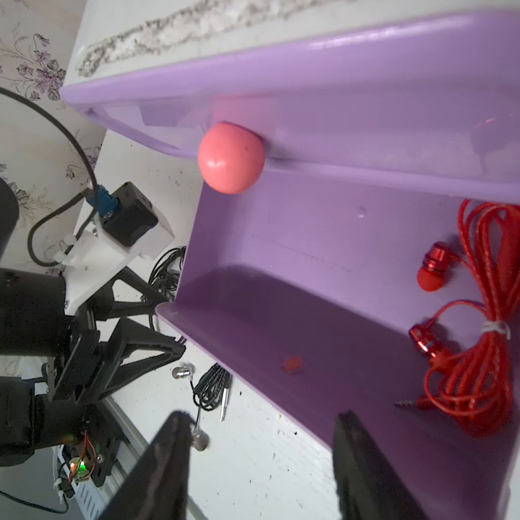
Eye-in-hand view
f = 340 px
How far must you still advance to be level with the open purple drawer seen at x=291, y=249?
A. 376 millimetres
B. 229 millimetres
C. 140 millimetres
Answer: C.
From the wrist camera, does the open purple drawer seen at x=291, y=249 show up left or right of the gripper?
A. right
B. left
Answer: A.
